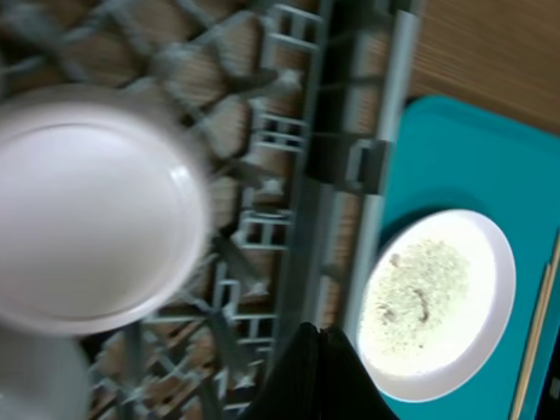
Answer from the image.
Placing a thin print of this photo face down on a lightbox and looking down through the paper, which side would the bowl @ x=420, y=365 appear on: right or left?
left
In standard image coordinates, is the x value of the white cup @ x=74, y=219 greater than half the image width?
no
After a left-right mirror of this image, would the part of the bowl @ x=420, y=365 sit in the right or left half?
left
